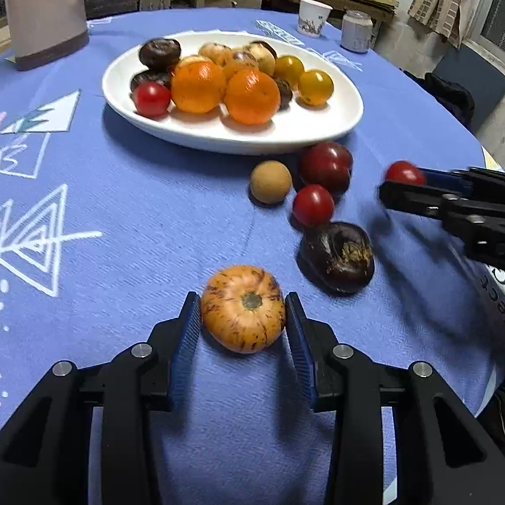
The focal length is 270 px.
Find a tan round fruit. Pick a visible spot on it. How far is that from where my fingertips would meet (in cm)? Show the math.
Where the fingertips would meet: at (242, 301), depth: about 13.1 cm
Tan round fruit: at (271, 182), depth: about 16.9 cm
Ahead = object depth - fingertip depth = 16.9 - 13.1 = 3.8 cm
Right of the fingertips: about 1.8 cm
Down from the fingertips: about -6.5 cm
Straight-line distance = sqrt(ahead^2 + right^2 + down^2) = sqrt(3.8^2 + 1.8^2 + (-6.5)^2) = 7.7 cm
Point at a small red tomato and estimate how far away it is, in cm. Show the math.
Position in the image: (313, 205)
Edges: (292, 207), (334, 207)
Size in the image = 334 - 292 = 42 px
Physical size: about 2.7 cm
Depth = focal length * physical size / size in the image = 270 * 2.7 / 42 = 17.4 cm
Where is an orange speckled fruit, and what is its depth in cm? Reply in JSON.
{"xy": [242, 308], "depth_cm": 10.9}
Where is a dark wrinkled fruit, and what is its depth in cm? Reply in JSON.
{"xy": [336, 257], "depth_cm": 14.4}
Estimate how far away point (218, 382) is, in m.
0.117
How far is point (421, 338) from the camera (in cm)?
13.9
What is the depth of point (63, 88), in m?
0.256
